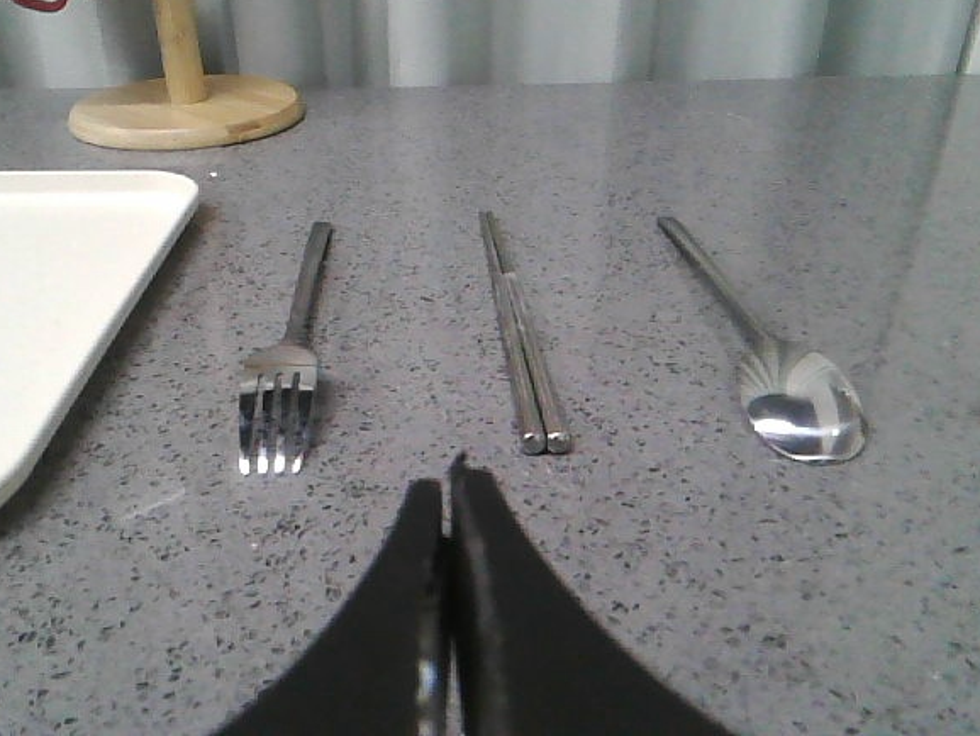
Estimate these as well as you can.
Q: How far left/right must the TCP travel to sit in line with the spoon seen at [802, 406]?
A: Best guess: 4.3 in right.
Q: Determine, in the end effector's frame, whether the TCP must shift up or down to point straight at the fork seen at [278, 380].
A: Move down.
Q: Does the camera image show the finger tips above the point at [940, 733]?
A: Yes.
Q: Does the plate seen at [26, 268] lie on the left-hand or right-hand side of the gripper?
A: It's left for the plate seen at [26, 268].
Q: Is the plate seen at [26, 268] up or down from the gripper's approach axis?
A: Move the gripper down.
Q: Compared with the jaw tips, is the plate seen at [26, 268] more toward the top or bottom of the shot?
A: The plate seen at [26, 268] is nearer the top of the shot than the jaw tips.
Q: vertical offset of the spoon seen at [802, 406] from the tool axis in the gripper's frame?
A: Go 1.9 in down.
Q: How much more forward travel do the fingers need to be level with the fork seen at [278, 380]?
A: Looks like 5.6 in.
